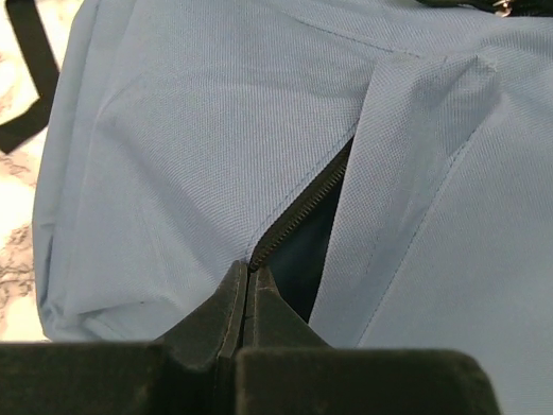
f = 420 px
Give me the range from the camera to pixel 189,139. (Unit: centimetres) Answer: 18.7 cm.
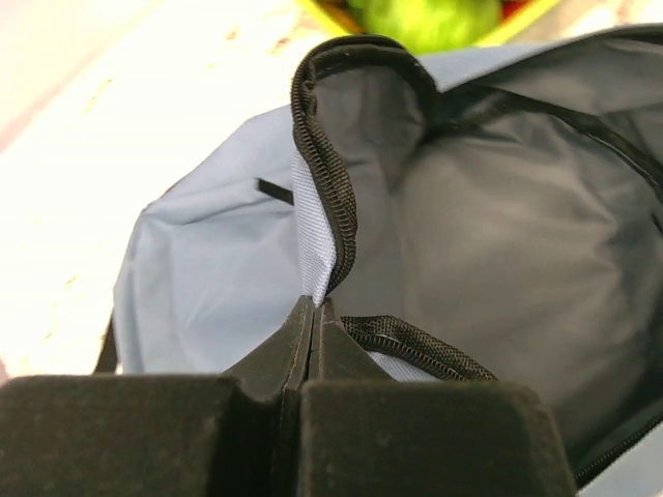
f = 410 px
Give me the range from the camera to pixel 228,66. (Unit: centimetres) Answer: 41.3 cm.
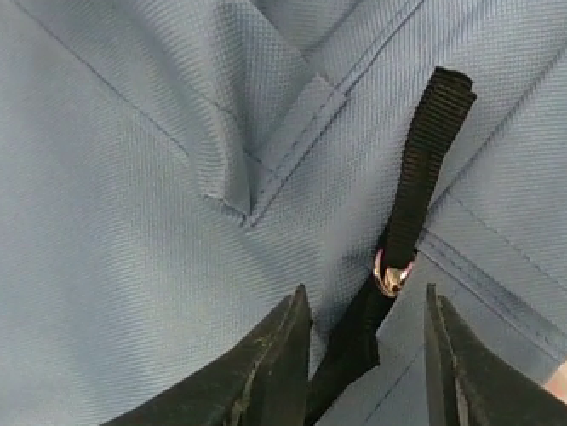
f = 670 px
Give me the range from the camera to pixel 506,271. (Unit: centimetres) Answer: 15.8 cm.
